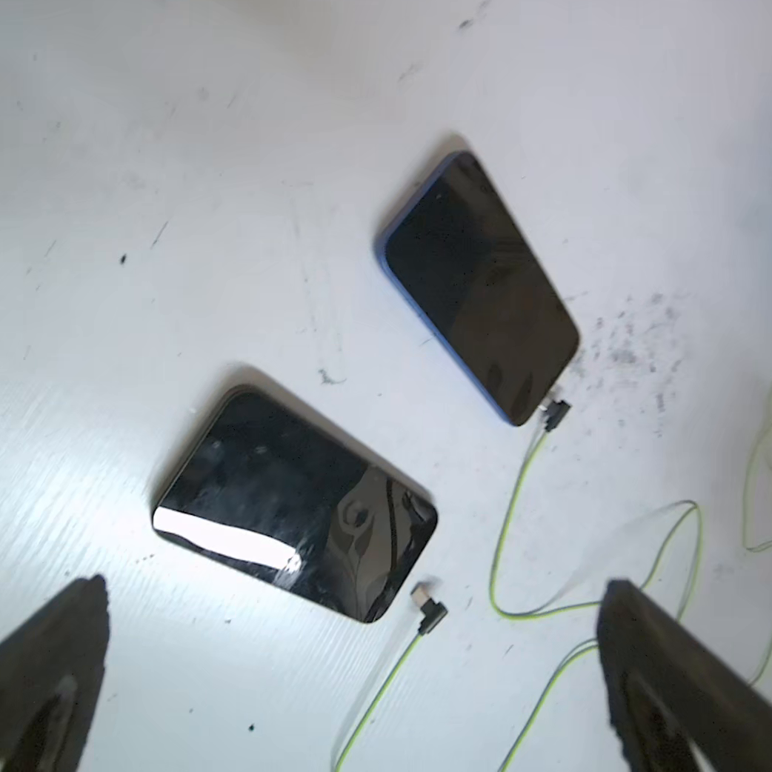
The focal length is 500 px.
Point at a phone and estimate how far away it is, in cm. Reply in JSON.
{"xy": [456, 255], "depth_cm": 25.6}
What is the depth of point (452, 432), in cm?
28.3
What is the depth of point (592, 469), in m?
0.345
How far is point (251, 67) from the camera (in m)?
0.201
